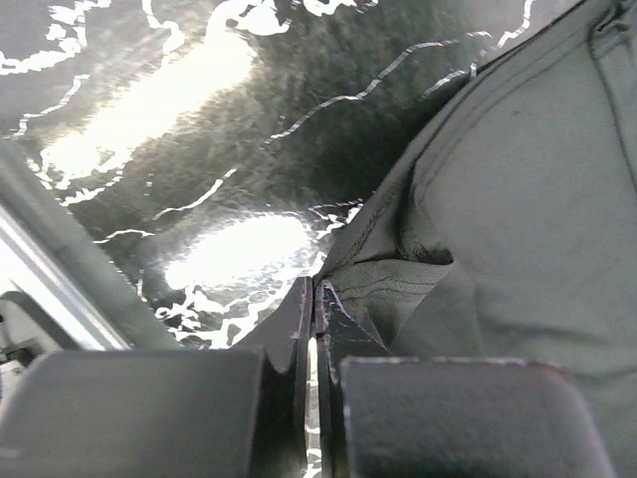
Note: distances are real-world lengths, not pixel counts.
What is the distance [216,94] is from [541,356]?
28.1 cm

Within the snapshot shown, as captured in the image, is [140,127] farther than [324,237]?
No

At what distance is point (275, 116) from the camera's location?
0.207 m

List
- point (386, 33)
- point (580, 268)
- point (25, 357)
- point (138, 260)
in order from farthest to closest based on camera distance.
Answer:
point (580, 268)
point (138, 260)
point (386, 33)
point (25, 357)

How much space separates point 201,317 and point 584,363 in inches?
11.11

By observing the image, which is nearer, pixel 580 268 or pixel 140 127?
pixel 140 127

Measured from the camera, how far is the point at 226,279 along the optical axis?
236mm

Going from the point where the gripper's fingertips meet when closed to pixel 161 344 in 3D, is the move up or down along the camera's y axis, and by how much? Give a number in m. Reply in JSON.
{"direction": "down", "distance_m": 0.046}

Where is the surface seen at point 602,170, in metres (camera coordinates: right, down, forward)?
(0.172, -0.044, 0.233)

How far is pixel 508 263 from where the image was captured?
24.6cm

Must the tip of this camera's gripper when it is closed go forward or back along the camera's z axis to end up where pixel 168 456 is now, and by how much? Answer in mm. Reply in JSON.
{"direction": "back", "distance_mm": 113}

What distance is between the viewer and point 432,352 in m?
0.251

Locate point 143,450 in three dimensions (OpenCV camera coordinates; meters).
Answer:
(-0.014, 0.017, 0.032)

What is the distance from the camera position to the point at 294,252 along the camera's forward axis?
0.235 m

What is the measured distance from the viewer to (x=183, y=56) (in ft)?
0.632

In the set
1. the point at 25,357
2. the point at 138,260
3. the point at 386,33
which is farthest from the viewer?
the point at 138,260

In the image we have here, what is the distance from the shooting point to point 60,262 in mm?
222

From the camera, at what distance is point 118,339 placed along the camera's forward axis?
244 mm

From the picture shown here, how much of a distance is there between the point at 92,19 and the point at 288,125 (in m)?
0.105

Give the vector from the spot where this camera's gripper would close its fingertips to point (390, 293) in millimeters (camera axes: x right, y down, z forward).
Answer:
(43, 10, 76)

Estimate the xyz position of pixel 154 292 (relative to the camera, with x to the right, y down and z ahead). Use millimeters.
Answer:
(-100, 30, 234)

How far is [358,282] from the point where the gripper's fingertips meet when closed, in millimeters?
75

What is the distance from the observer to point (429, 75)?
20.9cm

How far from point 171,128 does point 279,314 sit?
0.141 meters

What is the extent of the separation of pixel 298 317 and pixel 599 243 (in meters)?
0.238

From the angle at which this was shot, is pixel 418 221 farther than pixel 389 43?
Yes

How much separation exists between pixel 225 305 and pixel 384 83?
160 mm
